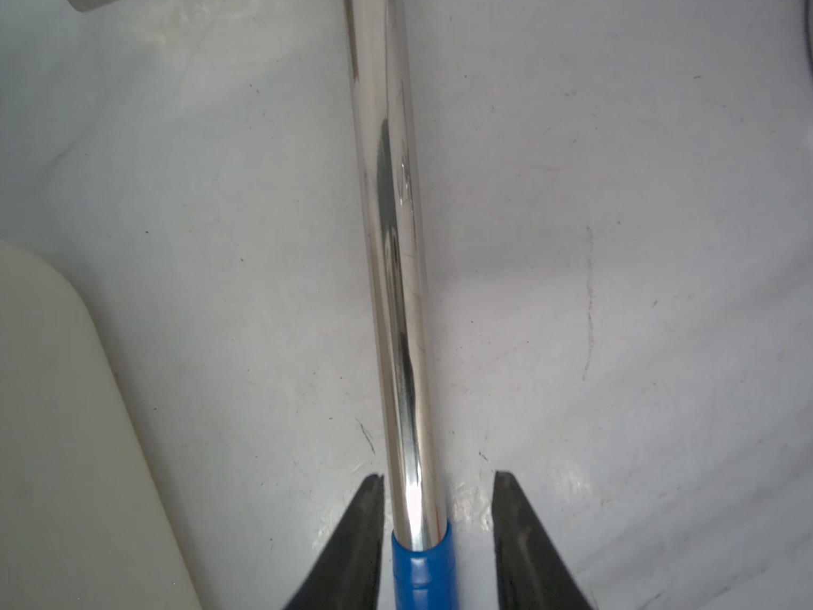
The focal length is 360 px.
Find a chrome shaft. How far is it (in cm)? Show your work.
Pixel: (383, 13)
Opposite edges: (368, 260), (421, 255)
Size in pixels = sqrt((421 - 368)**2 + (260 - 255)**2) = 53 px
True size ~ 2.0 cm
Depth = focal length * true size / size in pixels = 360 * 2.0 / 53 = 13.6 cm
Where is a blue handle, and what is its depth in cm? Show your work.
Pixel: (426, 571)
Opposite edges: (394, 570), (454, 565)
Size in pixels = sqrt((454 - 394)**2 + (570 - 565)**2) = 60 px
True size ~ 2.4 cm
Depth = focal length * true size / size in pixels = 360 * 2.4 / 60 = 14.4 cm
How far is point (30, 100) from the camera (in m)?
0.15
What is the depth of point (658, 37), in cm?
14.7
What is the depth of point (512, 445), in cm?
16.0
